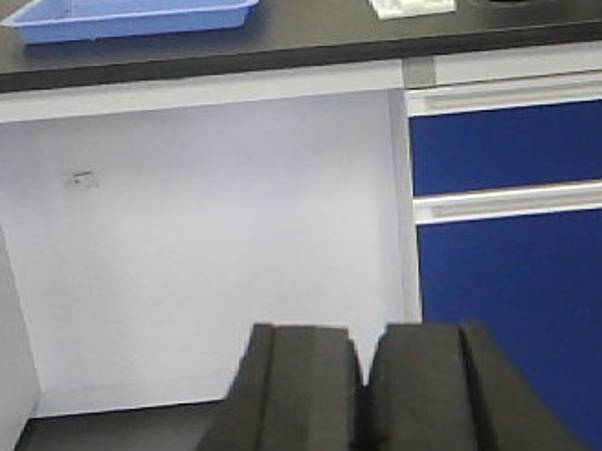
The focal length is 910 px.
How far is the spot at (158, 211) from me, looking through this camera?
155 cm

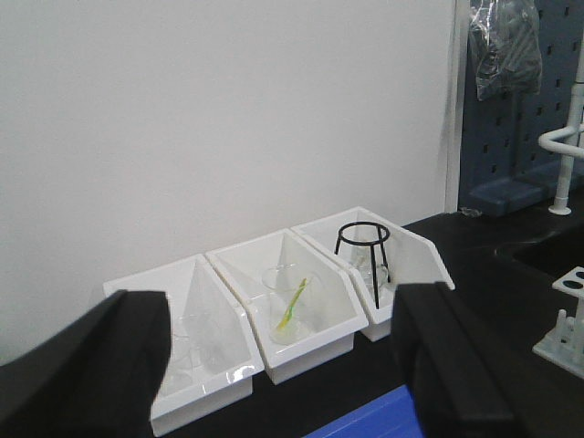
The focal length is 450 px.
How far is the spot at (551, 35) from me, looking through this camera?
101 cm

